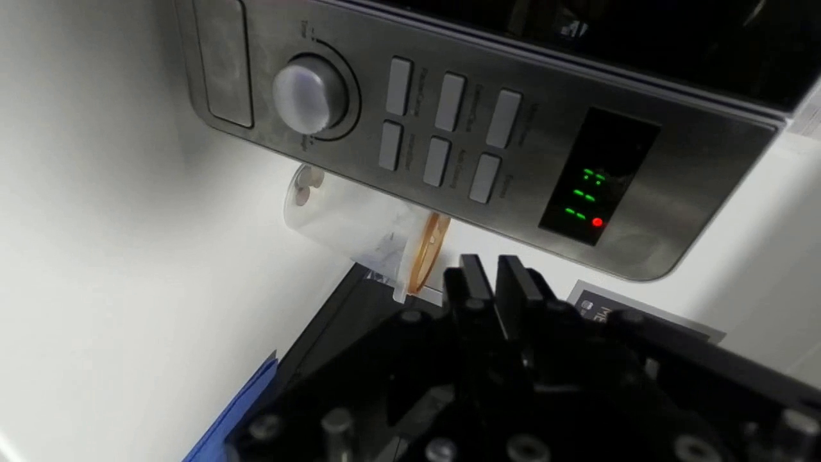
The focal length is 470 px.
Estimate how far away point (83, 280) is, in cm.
24.7
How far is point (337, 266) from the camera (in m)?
0.629
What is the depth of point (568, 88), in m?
0.164
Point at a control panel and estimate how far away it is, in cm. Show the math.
Pixel: (474, 145)
Endpoints: (184, 56), (723, 200)
Span in pixels = √((723 - 184)² + (200 - 56)²) = 558 px
Physical span ≈ 24.0 cm
Distance from the camera = focal length × physical span / span in pixels = 470 × 24.0 / 558 = 20.2 cm
